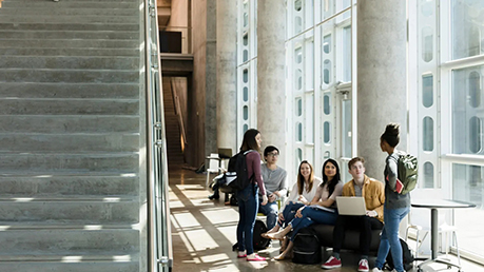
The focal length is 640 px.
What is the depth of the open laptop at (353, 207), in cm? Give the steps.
Edge pixels: (336, 205), (366, 206)
True span ≈ 31.8 cm
Apparent span = √((366 − 336)² + (206 − 205)²) = 30 px
Distance = focal length × true span / apparent span = 640 × 31.8 / 30 = 678.4 cm
